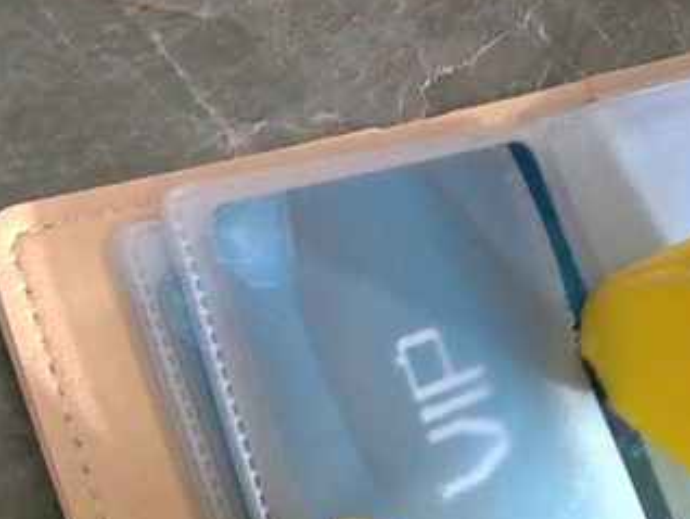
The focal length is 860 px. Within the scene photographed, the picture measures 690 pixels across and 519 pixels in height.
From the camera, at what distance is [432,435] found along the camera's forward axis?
11.3 centimetres

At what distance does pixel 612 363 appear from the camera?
0.393ft

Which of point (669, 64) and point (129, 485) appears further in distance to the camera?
point (669, 64)

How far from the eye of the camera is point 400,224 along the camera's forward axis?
0.122m

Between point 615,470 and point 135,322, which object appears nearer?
point 135,322

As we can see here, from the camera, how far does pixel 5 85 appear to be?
10.8cm

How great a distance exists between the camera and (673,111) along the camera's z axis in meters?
0.156

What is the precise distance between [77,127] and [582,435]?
82 millimetres

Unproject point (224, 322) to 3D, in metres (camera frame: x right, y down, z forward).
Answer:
(-0.015, 0.008, 0.105)

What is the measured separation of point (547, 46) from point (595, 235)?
0.118 ft

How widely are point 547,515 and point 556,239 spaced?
42 millimetres

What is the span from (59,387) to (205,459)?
19 millimetres

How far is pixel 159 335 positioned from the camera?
0.103 meters

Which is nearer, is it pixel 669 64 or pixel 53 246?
pixel 53 246

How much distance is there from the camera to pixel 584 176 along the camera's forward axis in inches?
5.59

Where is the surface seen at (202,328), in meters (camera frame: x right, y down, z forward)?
(-0.017, 0.008, 0.104)

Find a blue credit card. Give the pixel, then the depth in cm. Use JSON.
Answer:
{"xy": [404, 365], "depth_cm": 11.4}

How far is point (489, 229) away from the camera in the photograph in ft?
0.421
